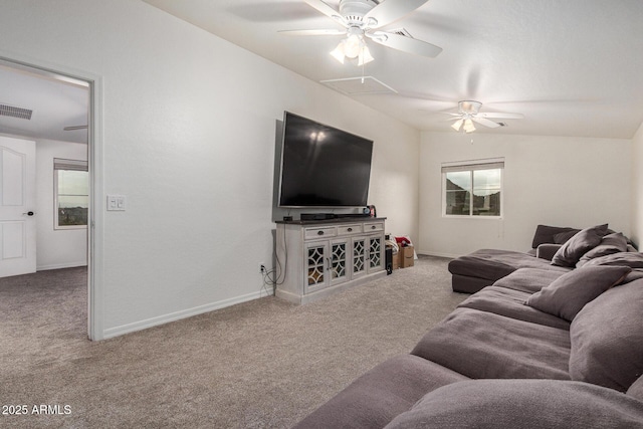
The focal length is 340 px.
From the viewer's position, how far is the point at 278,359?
7.42 feet

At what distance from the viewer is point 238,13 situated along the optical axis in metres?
2.80

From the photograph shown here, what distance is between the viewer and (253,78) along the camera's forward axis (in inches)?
142

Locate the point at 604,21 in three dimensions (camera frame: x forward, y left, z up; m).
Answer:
(2.01, -1.67, 1.14)

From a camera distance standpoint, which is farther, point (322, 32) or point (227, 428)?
point (322, 32)

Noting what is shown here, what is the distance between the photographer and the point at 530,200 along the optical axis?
573cm

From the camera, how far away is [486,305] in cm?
198

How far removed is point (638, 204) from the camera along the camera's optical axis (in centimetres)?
409

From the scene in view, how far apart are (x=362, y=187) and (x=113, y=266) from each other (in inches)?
131

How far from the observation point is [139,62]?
273 cm

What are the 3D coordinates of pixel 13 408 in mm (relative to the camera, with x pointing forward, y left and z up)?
(1702, 1544, -972)

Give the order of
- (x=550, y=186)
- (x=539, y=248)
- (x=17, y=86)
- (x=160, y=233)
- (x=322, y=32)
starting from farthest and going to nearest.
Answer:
(x=550, y=186), (x=539, y=248), (x=17, y=86), (x=160, y=233), (x=322, y=32)

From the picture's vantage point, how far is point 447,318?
1.80 meters

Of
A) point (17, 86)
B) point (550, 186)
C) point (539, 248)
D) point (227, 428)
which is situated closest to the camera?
point (227, 428)

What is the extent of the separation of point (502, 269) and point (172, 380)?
10.7ft

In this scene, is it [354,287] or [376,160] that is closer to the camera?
[354,287]

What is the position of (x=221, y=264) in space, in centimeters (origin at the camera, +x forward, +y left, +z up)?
(335, 99, -50)

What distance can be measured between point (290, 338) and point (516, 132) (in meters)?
5.05

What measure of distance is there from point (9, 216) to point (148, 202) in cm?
382

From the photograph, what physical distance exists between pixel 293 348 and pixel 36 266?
5195 mm

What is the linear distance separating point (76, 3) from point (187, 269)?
7.12 ft

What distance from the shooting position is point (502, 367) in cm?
125

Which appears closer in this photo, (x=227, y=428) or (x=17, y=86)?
(x=227, y=428)
